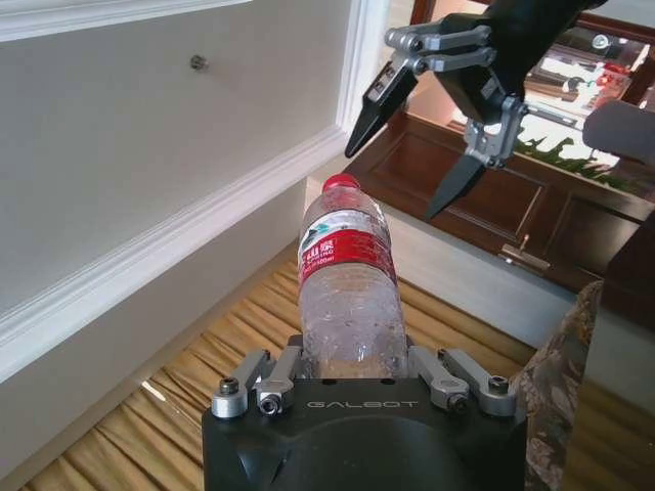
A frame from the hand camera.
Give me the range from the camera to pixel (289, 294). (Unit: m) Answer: The depth is 2.97 m.
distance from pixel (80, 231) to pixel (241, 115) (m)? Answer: Around 1.00 m, point to point.
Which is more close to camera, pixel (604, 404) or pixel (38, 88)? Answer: Pixel (604, 404) is nearer.
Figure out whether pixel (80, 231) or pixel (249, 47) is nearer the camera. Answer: Closer: pixel (80, 231)
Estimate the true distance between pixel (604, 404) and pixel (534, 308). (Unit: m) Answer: It's about 1.82 m.
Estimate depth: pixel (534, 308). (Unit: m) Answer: Roughly 2.17 m from the viewpoint.
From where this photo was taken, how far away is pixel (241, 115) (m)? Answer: The depth is 2.17 m.
